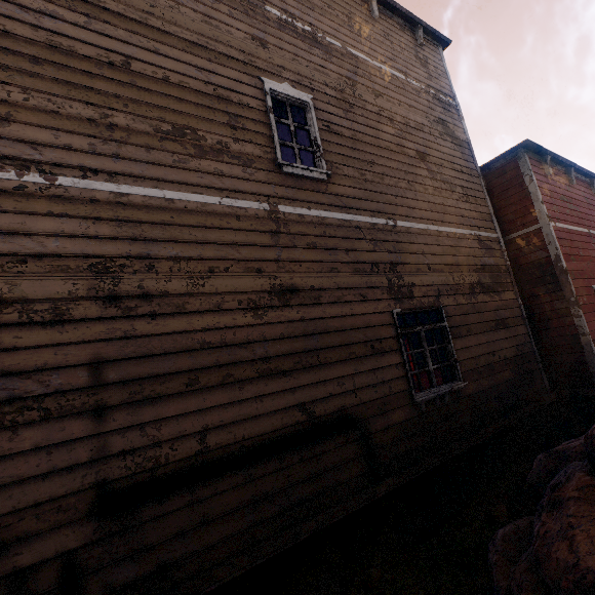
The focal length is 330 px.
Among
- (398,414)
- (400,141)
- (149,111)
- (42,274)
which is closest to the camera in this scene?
(42,274)

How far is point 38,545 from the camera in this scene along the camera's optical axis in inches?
106

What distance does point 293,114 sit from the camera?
27.4 ft

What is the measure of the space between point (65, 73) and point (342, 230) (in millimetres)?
4010

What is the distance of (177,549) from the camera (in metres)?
3.17

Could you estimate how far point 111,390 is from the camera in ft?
10.5

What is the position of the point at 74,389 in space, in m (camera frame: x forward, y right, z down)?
(3.06, -2.03, 0.83)

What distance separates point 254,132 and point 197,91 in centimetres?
93

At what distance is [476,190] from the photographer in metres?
8.37

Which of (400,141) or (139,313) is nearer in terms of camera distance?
(139,313)

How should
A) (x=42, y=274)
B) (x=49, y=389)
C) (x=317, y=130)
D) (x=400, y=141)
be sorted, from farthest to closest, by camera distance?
(x=400, y=141), (x=317, y=130), (x=42, y=274), (x=49, y=389)

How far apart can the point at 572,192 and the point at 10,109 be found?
13.0 m

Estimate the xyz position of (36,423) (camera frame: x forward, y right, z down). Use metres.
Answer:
(2.88, -2.22, 1.07)

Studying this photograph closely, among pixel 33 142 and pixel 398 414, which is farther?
pixel 398 414

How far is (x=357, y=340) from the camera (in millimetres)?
4960

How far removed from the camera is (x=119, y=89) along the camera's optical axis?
400cm

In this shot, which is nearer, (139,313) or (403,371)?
(139,313)

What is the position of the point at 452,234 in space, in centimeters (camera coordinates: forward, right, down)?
(719, 346, -141)

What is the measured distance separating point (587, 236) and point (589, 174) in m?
2.81

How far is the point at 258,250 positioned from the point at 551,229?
25.2 feet

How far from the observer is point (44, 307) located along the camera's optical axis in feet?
10.2

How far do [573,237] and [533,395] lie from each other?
4.64m

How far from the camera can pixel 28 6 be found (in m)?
3.68
